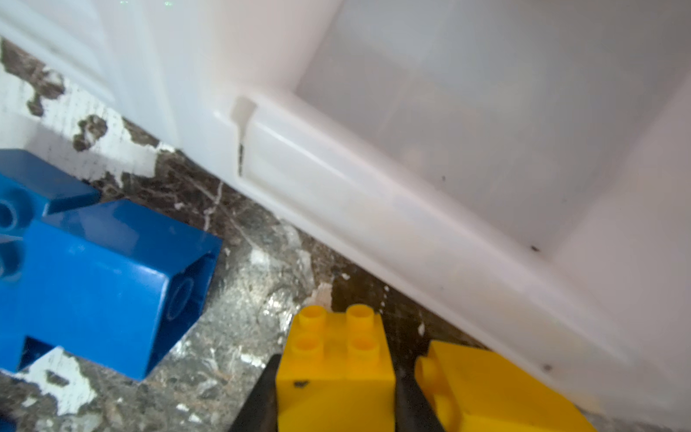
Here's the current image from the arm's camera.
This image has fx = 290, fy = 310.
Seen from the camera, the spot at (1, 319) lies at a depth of 10 centimetres.
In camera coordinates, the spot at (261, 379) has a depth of 8 centimetres.
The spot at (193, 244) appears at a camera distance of 9 centimetres.
